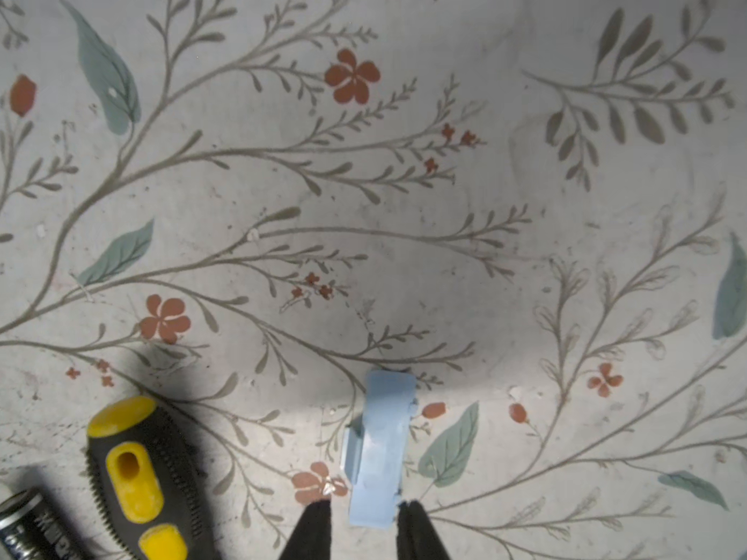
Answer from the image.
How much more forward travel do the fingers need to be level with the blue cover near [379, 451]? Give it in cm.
The axial distance from the jaws to the blue cover near [379, 451] is 3.4 cm.
